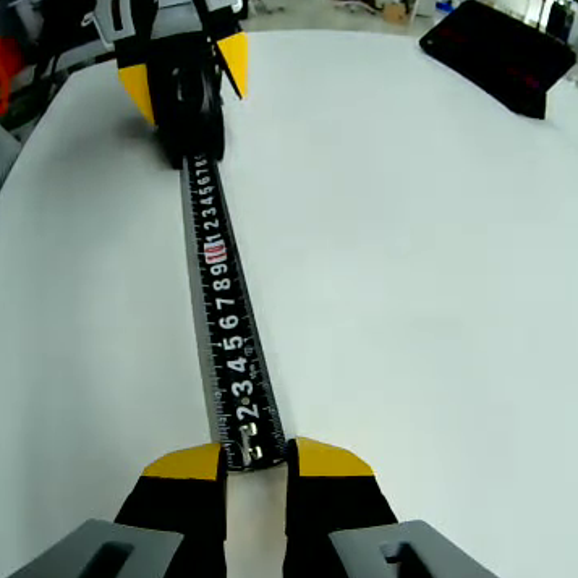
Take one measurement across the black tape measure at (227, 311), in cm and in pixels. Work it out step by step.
Physical span ≈ 2.5 cm
Edge pixels: (197, 319), (250, 306)
Span in the image = √((250 − 197)² + (319 − 306)²) = 55 px
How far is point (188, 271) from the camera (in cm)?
17.9
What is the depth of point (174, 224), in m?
0.20
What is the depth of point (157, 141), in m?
0.26
